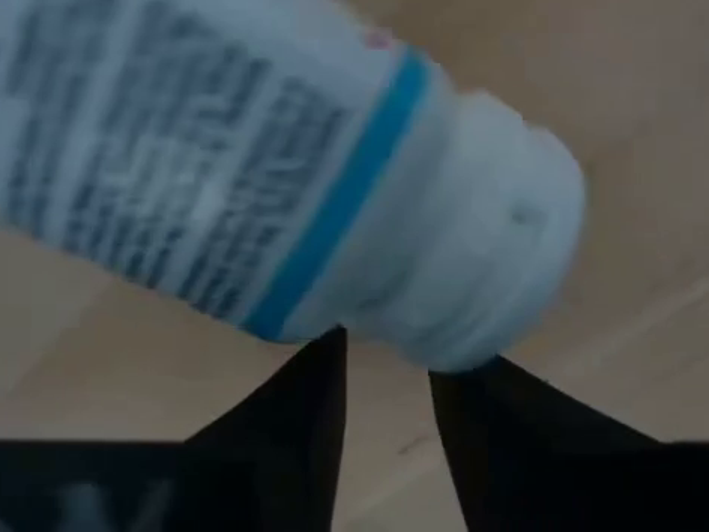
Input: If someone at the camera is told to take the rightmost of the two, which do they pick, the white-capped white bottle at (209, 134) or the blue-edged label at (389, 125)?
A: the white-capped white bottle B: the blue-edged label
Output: B
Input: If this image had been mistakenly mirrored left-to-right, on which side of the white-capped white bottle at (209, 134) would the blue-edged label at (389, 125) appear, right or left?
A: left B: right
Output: A
